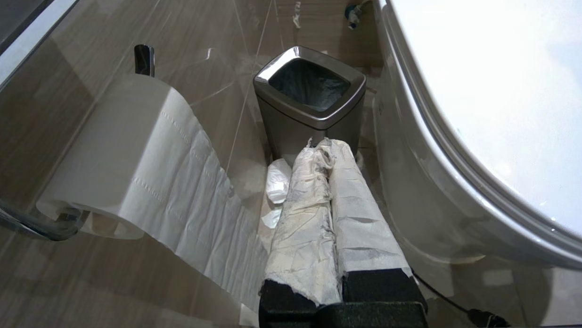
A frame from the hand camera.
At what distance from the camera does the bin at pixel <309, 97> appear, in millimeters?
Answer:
Roughly 790 millimeters from the viewpoint.
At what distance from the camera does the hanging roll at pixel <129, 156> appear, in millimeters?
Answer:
Roughly 188 millimeters from the viewpoint.
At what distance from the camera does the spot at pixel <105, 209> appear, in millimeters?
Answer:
Roughly 168 millimeters from the viewpoint.
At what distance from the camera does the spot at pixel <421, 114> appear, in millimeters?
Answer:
Roughly 425 millimeters from the viewpoint.
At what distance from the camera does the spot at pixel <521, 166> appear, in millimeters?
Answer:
Roughly 330 millimeters from the viewpoint.
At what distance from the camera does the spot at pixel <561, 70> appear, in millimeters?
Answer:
Roughly 394 millimeters from the viewpoint.
